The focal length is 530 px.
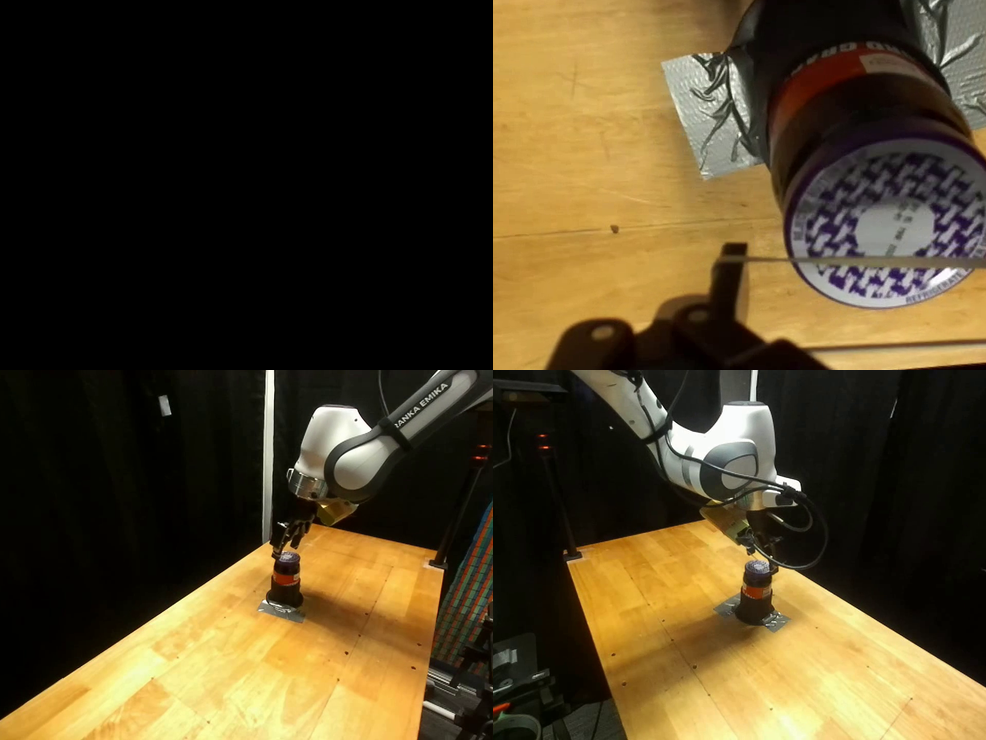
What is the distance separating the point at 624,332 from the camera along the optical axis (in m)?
0.111

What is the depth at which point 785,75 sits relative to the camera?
197mm

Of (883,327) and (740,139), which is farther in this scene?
(883,327)

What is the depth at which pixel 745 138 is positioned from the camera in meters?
0.284

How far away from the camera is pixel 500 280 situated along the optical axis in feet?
1.113

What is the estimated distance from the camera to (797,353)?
0.094 meters

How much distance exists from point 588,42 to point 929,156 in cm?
18.4

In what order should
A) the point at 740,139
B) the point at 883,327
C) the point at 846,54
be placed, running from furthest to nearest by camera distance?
the point at 883,327 → the point at 740,139 → the point at 846,54

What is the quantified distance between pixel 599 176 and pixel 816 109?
6.76 inches

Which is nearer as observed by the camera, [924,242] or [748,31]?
[924,242]

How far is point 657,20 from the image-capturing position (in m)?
0.257

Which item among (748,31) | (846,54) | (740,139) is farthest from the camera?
(740,139)

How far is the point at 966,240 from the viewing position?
0.155m

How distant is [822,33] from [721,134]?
97mm

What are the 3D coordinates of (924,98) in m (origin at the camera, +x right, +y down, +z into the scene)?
(0.055, -0.026, 0.155)

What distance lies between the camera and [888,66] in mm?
170

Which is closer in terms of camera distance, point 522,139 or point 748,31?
point 748,31

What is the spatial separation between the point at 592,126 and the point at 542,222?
7.1cm

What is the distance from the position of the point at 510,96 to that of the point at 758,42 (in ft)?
0.422

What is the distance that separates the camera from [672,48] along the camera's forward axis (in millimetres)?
264

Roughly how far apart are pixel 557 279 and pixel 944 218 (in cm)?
25.8

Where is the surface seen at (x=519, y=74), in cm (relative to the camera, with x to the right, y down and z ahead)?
(-10.7, -5.4, 27.3)

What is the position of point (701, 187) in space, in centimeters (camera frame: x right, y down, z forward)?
(-2.1, 0.1, 30.3)
